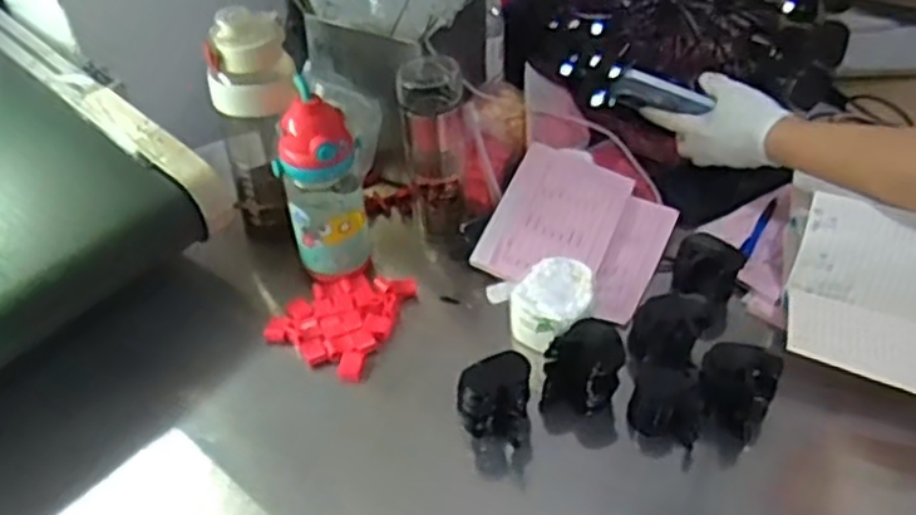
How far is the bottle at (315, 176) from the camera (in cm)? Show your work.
Endpoints: (301, 74), (328, 278)
Actual size ≈ 20.8 cm
Apparent size = √((328 − 301)² + (278 − 74)²) = 206 px
Focal length ≈ 850 px
Depth = focal length × actual size ÷ apparent size = 850 × 20.8 ÷ 206 = 85.8 cm
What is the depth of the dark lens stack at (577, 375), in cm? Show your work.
Endpoints: (600, 319), (585, 446)
Actual size ≈ 12.0 cm
Apparent size = √((600 − 585)² + (446 − 319)²) = 128 px
Depth = focal length × actual size ÷ apparent size = 850 × 12.0 ÷ 128 = 79.7 cm
